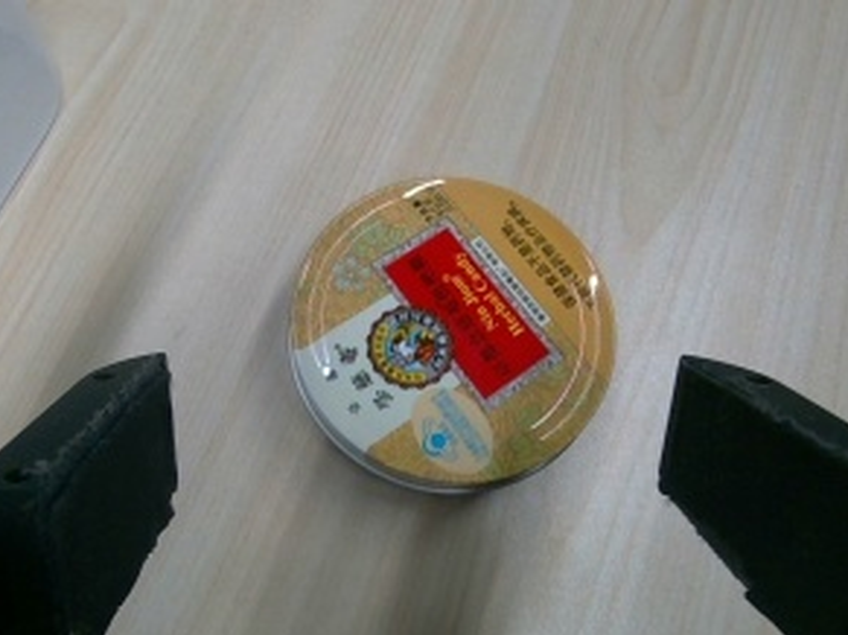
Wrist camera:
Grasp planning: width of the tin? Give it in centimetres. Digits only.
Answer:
7
